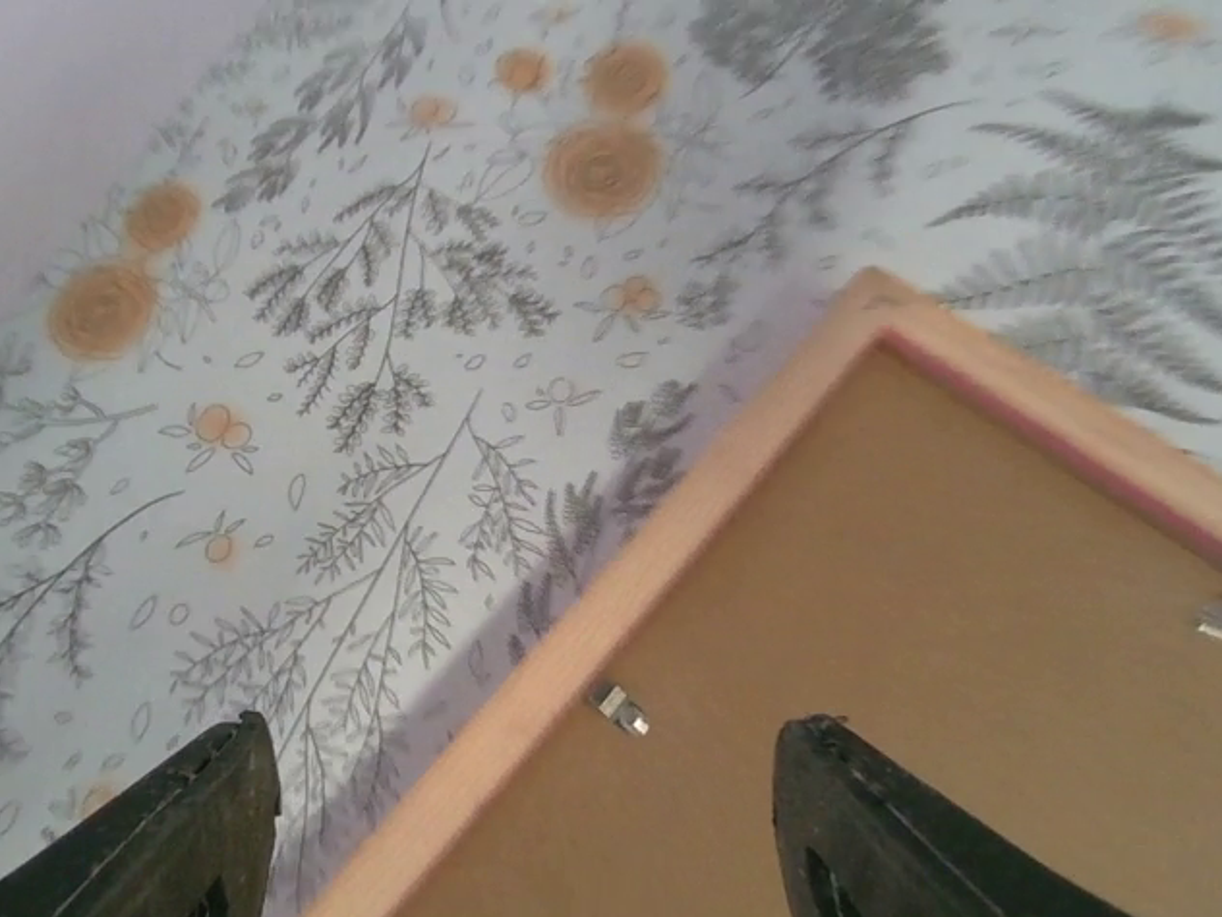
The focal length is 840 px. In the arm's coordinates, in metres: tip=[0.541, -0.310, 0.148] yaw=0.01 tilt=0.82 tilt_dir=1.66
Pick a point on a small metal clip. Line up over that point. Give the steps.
Small metal clip: at (608, 697)
Spot straight below the gripper: (571, 782)
Error right in the picture ≈ 0.010 m
Error up in the picture ≈ 0.021 m
Picture right, in the arm's axes = (cos(yaw), sin(yaw)) = (cos(0.01), sin(0.01)) = (1.000, 0.010)
Picture up, in the arm's axes = (-sin(yaw), cos(yaw)) = (-0.010, 1.000)
Move = error right × picture right + error up × picture up = 0.010 × (1.000, 0.010) + 0.021 × (-0.010, 1.000) = (0.010, 0.021) m
Goal = tip + move = (0.541, -0.310) + (0.010, 0.021) = (0.551, -0.289) m
Length of the move = √(0.010² + 0.021²) = 0.023 m
Lined up already (within 0.02 m)? 0.023 ≥ 0.02, so no
